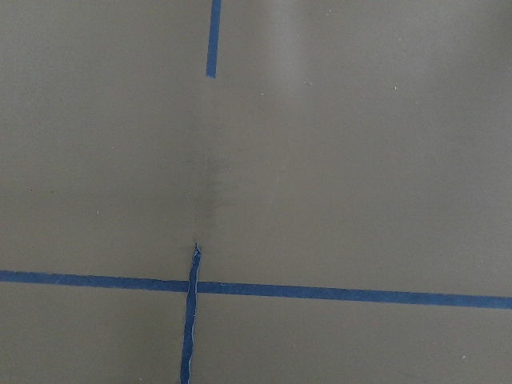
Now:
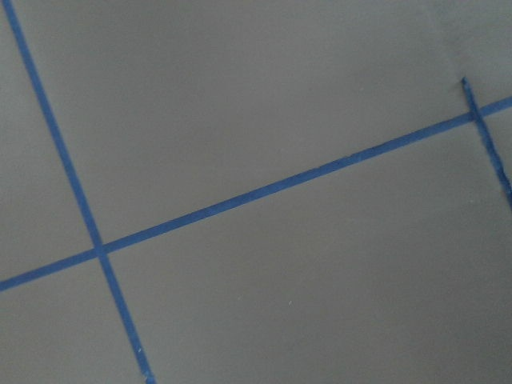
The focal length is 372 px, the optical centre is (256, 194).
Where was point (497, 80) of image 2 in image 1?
[229, 260]
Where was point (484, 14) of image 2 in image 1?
[248, 189]
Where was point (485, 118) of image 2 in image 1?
[199, 294]
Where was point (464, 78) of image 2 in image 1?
[197, 244]
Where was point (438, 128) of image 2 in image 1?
[148, 284]
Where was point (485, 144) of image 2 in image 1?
[186, 323]
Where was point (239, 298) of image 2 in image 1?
out of view
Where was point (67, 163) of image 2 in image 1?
out of view
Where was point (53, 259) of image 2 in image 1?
out of view
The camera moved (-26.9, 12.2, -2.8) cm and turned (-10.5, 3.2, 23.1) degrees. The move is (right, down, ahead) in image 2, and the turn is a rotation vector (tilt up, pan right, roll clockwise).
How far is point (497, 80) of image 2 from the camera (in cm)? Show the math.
Match in image 1: (229, 260)
Lens distortion: small
With the camera's turn undone = (229, 260) rotated by (10.5, -3.2, -23.1) degrees = (223, 202)
Shift in x = 223 - 497 = -274 px
Pixels from centre = 223 - 256 = -33 px
Depth = (focal length * move right - pixels from centre * move ahead) / shift = (372 * (-26.9) - (-33) * (-2.8)) / (-274) = (-10006.8 - 92.4) / (-274) = -10099.2 / (-274) = 36.9 cm
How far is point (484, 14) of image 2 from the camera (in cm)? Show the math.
Match in image 1: (248, 189)
Lens distortion: small
With the camera's turn undone = (248, 189) rotated by (10.5, -3.2, -23.1) degrees = (212, 129)
Shift in x = 212 - 484 = -272 px
Pixels from centre = 212 - 256 = -44 px
Depth = (focal length * move right - pixels from centre * move ahead) / shift = (372 * (-26.9) - (-44) * (-2.8)) / (-272) = (-10006.8 - 123.2) / (-272) = -10130 / (-272) = 37.2 cm
